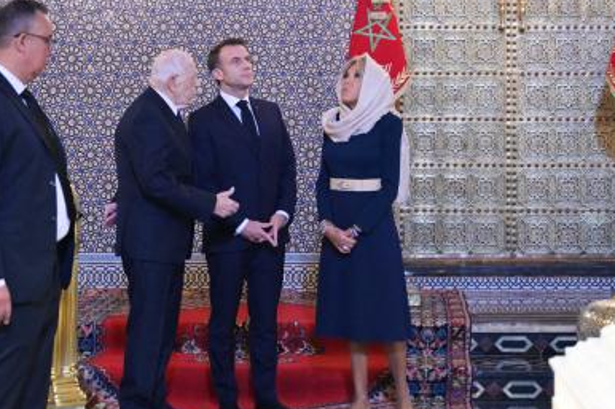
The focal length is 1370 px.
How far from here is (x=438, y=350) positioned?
258 inches

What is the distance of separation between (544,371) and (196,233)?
2.31 meters

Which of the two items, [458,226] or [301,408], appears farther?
[458,226]

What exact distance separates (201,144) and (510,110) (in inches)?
116

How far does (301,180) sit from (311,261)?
48cm

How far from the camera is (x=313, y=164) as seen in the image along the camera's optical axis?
8.10 meters

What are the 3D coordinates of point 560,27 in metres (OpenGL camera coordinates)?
(1.48, 1.04, -8.21)

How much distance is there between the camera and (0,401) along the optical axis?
156 inches

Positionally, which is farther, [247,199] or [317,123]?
[317,123]

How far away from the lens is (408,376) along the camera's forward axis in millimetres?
6481

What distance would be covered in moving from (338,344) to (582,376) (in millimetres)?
4365

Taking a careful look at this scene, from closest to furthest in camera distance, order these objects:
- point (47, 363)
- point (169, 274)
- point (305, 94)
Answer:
1. point (47, 363)
2. point (169, 274)
3. point (305, 94)

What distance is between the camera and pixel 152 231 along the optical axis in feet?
17.9

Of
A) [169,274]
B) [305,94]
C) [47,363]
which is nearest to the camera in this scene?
[47,363]

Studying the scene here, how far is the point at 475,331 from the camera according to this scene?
22.4ft

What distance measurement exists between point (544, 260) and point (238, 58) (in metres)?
3.20

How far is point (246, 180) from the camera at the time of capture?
5812mm

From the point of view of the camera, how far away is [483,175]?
8.26 meters

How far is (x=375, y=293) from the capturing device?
5.75m

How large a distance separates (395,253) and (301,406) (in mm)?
883

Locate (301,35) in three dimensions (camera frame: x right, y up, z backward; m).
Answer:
(-0.03, 0.98, -8.01)

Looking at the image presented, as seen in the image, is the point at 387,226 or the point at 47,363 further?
the point at 387,226

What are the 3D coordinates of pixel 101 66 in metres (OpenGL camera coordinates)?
(-1.21, 0.82, -8.01)
